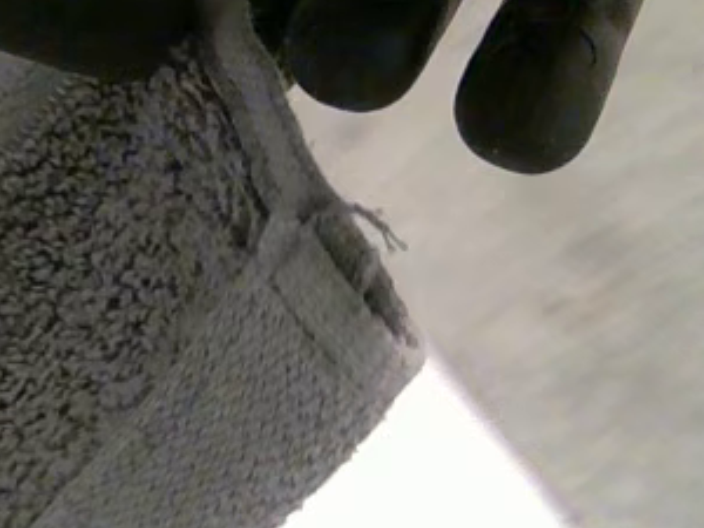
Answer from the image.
- The spot at pixel [414, 390] from the spot at pixel [522, 315], distance (centimetres)?
- About 9.9 centimetres.
- Guess how far the spot at pixel [648, 362] is from the lens. Give it in centimetres.
- Somewhere near 69.7 centimetres.
- Straight-line distance, the spot at pixel [348, 167] to the spot at pixel [648, 362] (centimetres)?
- Somewhere around 26.3 centimetres.
- What's the range from the camera to the spot at pixel [665, 461] (centimetres)?
- Somewhere near 71.1 centimetres.
- Compute the depth of the spot at pixel [348, 167] in camera coordinates. Give it in centimetres.
- I'd estimate 75.0 centimetres.
- Under 140 centimetres from the camera, the spot at pixel [414, 390]? (Y/N)
- Y
- Along the viewing direction, how far away is the spot at pixel [522, 296] (centimetres)?
- I'd say 72.1 centimetres.
- Tell me the distance between the camera and the spot at pixel [620, 310]. Give it in centimetres.
- The camera is 69.5 centimetres from the spot at pixel [620, 310].
